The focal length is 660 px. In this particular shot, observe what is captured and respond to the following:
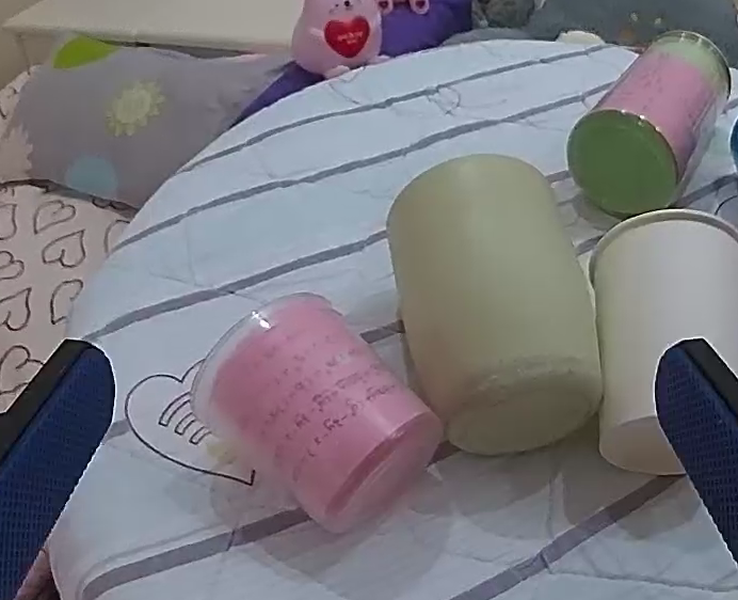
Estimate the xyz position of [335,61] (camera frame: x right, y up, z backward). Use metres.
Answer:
(-0.041, 0.281, -0.742)

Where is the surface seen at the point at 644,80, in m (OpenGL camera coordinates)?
(0.155, 0.117, -0.329)

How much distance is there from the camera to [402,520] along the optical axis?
23.4 centimetres

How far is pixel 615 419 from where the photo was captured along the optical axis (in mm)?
217

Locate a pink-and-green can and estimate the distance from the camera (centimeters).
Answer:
(652, 122), 30.4 centimeters

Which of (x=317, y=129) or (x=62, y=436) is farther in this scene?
(x=317, y=129)

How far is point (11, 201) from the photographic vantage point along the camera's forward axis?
3.612ft

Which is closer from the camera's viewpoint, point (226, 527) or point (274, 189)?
point (226, 527)

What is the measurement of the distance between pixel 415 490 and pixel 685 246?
0.138 metres

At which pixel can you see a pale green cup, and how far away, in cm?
(492, 303), 22.9 cm

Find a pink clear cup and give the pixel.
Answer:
(316,405)

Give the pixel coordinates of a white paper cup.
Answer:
[668,341]

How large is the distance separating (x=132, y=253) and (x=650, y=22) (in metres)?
0.802

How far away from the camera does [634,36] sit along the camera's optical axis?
834 millimetres

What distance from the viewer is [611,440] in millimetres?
222

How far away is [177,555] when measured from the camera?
0.739 ft

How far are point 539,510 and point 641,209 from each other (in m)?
0.183

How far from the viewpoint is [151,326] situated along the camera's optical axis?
0.306 m

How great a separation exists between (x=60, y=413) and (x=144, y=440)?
17.9 cm

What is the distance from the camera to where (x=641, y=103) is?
1.023 feet

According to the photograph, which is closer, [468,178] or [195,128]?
[468,178]
